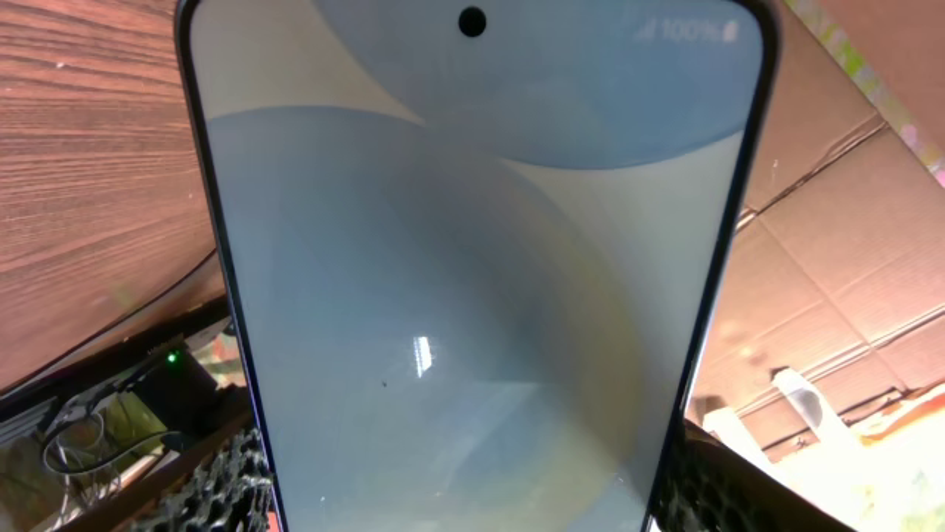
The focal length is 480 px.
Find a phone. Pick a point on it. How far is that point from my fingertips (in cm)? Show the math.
Where the fingertips would meet: at (468, 436), depth ≈ 9.5 cm
Phone: at (477, 157), depth ≈ 6.5 cm
Forward = object depth - fingertip depth = 6.5 - 9.5 = -3.0 cm
Right of the fingertips ≈ 0.1 cm
Down from the fingertips ≈ -4.8 cm
Straight-line distance = √(forward² + right² + down²) = √((-3.0)² + 0.1² + (-4.8)²) = 5.7 cm
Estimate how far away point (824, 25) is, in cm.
66.7
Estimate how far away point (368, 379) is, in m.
0.079
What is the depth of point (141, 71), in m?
0.220
